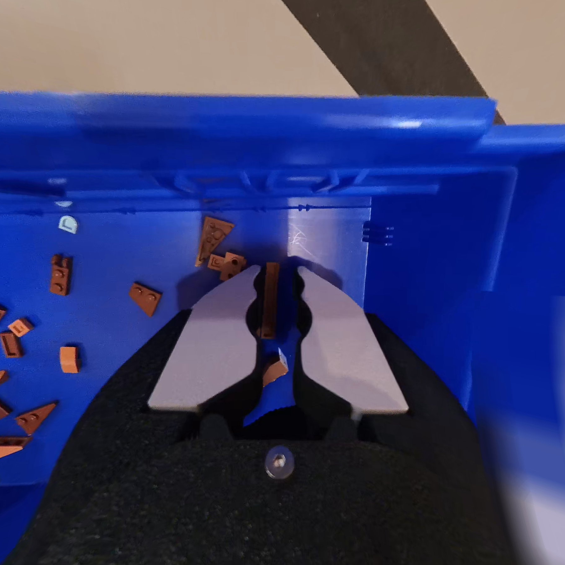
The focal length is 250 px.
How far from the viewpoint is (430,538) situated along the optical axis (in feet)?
0.134

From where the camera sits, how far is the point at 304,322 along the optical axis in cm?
10.0

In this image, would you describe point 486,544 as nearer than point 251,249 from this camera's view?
Yes

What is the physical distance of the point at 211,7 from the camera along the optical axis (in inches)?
4.58

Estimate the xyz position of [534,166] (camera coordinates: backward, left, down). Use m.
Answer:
(-0.062, -0.061, -0.028)

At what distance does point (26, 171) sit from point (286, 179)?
6.0 centimetres

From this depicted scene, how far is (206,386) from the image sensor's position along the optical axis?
0.220 ft

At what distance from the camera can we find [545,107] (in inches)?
5.39

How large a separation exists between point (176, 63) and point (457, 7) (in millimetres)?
136

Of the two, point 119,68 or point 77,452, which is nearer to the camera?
point 77,452

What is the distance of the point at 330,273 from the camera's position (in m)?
0.150

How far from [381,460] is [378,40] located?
0.171m

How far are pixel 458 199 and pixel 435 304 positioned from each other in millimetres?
38

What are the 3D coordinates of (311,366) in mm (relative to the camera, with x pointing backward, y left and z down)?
(-74, -9, 25)

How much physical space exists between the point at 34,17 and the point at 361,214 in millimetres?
175

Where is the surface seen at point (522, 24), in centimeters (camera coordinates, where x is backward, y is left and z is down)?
(-12.6, -11.7, -12.5)

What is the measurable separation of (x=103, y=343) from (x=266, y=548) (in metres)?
0.154

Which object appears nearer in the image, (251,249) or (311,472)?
(311,472)

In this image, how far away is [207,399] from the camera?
64mm

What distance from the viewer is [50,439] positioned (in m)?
0.166

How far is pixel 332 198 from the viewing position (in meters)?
0.137
